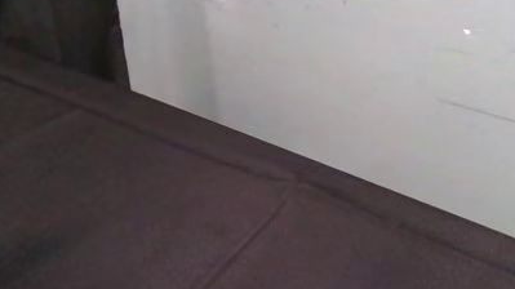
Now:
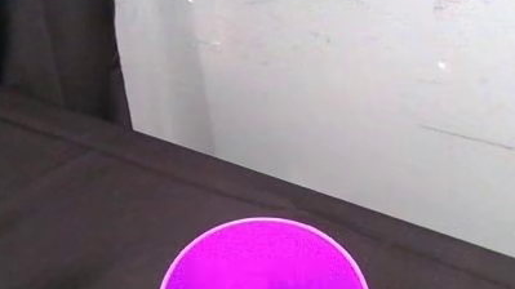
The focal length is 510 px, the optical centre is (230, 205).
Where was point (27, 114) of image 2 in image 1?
[15, 67]
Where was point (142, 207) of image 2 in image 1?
[128, 171]
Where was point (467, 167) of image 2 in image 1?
[487, 146]
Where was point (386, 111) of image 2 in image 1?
[403, 82]
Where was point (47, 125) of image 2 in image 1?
[34, 80]
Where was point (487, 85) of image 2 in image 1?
out of view
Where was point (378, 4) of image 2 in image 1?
out of view
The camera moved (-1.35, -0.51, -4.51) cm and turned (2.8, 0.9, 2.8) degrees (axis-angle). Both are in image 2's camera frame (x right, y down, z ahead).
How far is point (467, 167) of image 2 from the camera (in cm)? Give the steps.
Match in image 1: (487, 146)
Lens distortion: small
With the camera's turn undone = (487, 146) rotated by (-2.8, -0.9, -2.8) degrees = (473, 159)
Shift in y = 159 - 167 = -8 px, too small to triangulate
Depth: about 67.7 cm
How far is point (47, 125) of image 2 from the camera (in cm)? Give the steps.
Match in image 1: (34, 80)
Lens distortion: small
With the camera's turn undone = (34, 80) rotated by (-2.8, -0.9, -2.8) degrees = (22, 115)
Shift in x = 22 - 47 = -25 px
Pixels from centre = 22 - 230 = -208 px
Depth = (focal length * move right - pixels from centre * move ahead) / shift = (510 * (-1.35) - (-208) * (-4.51)) / (-25) = (-688.5 - 938.08) / (-25) = -1626.58 / (-25) = 65.1 cm
